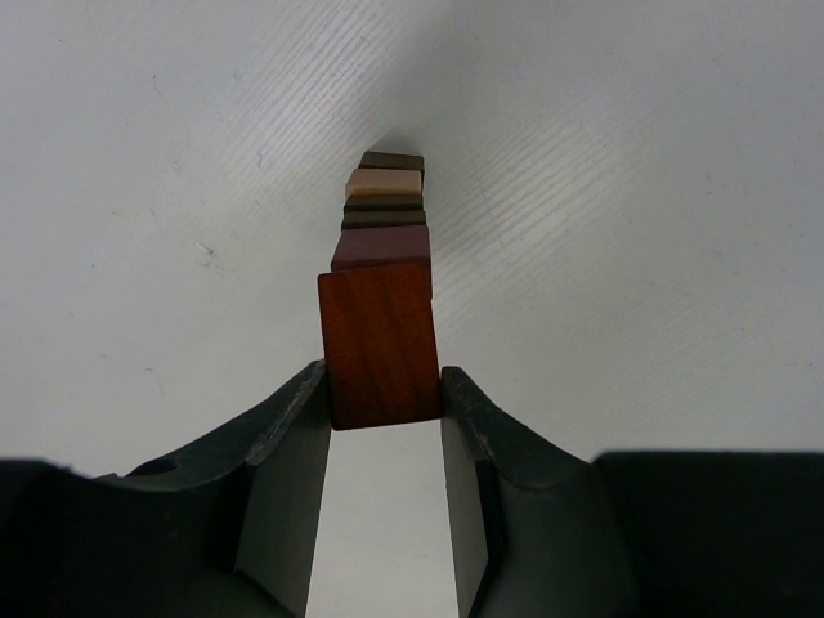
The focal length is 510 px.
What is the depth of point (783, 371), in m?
0.305
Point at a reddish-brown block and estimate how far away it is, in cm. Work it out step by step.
Position in the image: (376, 309)
Edge pixels: (371, 268), (388, 423)
Apparent size = sqrt((388 - 371)^2 + (423 - 268)^2) = 156 px
Actual size ≈ 4.3 cm
Depth = focal length * actual size / apparent size = 510 * 4.3 / 156 = 14.1 cm
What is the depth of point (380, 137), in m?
0.243
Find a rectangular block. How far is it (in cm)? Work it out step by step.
Position in the image: (365, 180)
Edge pixels: (346, 183), (419, 181)
Apparent size = sqrt((419 - 346)^2 + (183 - 181)^2) = 73 px
Actual size ≈ 3.0 cm
Depth = focal length * actual size / apparent size = 510 * 3.0 / 73 = 21.0 cm
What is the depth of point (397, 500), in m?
0.369
